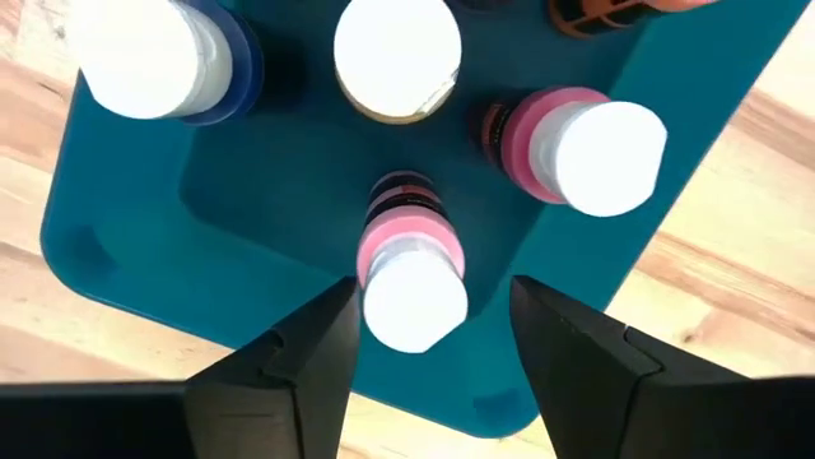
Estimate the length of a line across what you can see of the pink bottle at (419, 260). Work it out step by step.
Real size ≈ 3.2 cm
Edge pixels: (356, 265), (463, 258)
Size in the image = √((463 − 356)² + (265 − 258)²) = 107 px
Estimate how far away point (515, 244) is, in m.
0.21
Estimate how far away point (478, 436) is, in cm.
16.2
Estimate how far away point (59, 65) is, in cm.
18.2
